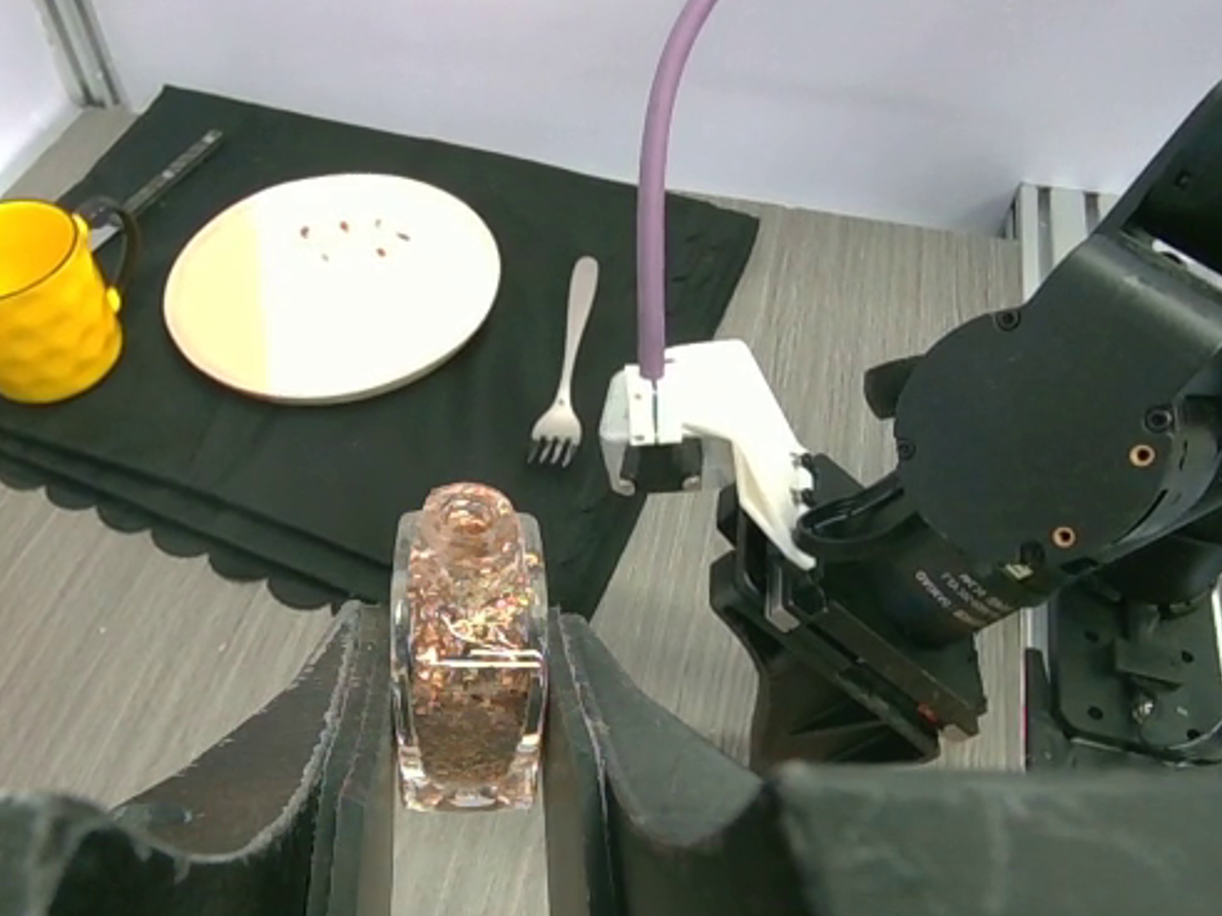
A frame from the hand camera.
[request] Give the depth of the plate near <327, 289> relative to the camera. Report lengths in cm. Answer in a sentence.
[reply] In camera coordinates, the plate near <327, 289> has a depth of 61.5 centimeters.
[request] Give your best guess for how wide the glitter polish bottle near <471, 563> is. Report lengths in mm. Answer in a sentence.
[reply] The span of the glitter polish bottle near <471, 563> from edge to edge is 19 millimeters.
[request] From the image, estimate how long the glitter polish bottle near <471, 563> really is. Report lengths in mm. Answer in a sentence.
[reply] The longest side of the glitter polish bottle near <471, 563> is approximately 47 millimeters.
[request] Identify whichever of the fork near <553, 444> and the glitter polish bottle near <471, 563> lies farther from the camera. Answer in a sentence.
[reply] In this photo, of the fork near <553, 444> and the glitter polish bottle near <471, 563>, the more distant one is the fork.
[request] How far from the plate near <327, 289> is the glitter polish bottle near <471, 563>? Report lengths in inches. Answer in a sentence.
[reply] A straight line from the glitter polish bottle near <471, 563> to the plate near <327, 289> would be 20.6 inches long.
